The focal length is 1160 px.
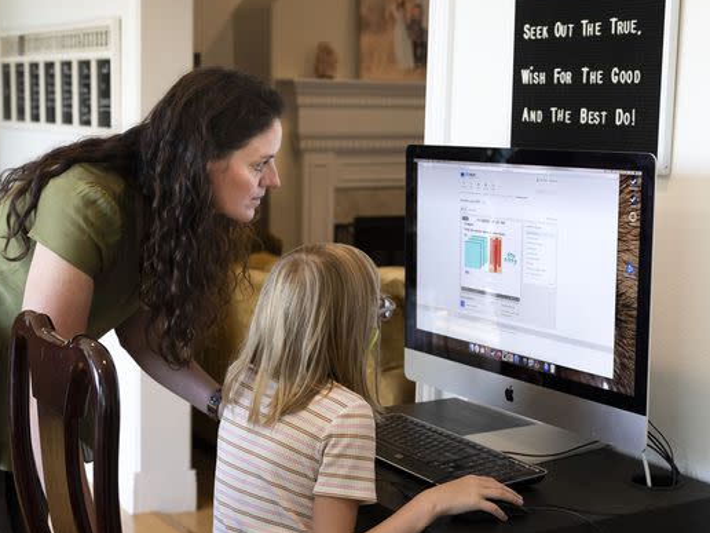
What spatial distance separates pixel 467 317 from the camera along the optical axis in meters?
2.09

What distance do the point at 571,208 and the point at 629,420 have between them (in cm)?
34

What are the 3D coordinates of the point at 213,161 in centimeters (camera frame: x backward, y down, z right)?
(-176, -16, -22)

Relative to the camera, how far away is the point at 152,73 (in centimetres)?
363

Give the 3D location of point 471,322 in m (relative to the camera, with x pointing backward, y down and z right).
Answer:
(-2.09, 0.10, 0.21)

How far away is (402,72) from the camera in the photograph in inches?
243

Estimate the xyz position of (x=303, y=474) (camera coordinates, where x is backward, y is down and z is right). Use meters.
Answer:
(-1.68, 0.30, -0.07)

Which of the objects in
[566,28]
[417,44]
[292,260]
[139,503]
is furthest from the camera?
[417,44]

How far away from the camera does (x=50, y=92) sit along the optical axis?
4.25 m

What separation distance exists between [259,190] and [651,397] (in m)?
0.76

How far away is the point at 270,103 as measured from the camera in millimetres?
1822

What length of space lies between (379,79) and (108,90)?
253 cm

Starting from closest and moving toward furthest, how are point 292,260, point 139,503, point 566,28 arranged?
point 292,260
point 566,28
point 139,503

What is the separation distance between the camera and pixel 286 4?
226 inches

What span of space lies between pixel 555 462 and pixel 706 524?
0.88 feet

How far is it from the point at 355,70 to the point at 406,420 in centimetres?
416

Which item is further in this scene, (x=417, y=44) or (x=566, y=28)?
(x=417, y=44)

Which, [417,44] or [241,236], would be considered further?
[417,44]

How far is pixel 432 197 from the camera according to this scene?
2.13 m

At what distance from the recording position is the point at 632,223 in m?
1.77

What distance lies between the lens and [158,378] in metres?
2.03

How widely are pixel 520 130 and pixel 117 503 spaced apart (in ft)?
3.82

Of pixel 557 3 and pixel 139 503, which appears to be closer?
pixel 557 3
